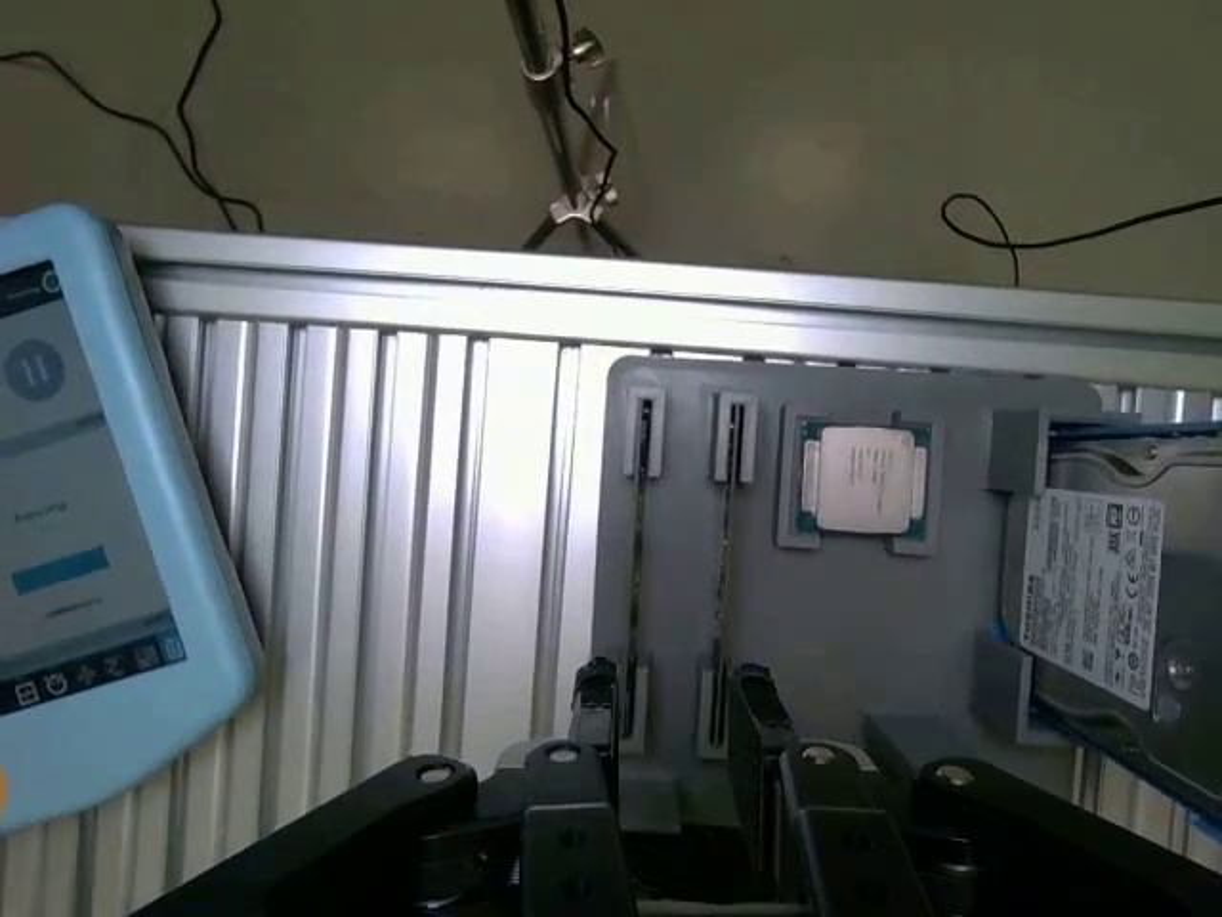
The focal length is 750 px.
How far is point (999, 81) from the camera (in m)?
1.153
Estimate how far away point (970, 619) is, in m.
0.310
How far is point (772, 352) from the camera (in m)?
0.320
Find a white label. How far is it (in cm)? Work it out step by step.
Pixel: (1093, 562)
Edge pixels: (1084, 676), (1097, 495)
Size in the image = √((1097 - 1084)² + (676 - 495)²) = 181 px
Physical size ≈ 6.0 cm
Distance = focal length × physical size / size in the image = 750 × 6.0 / 181 = 24.9 cm
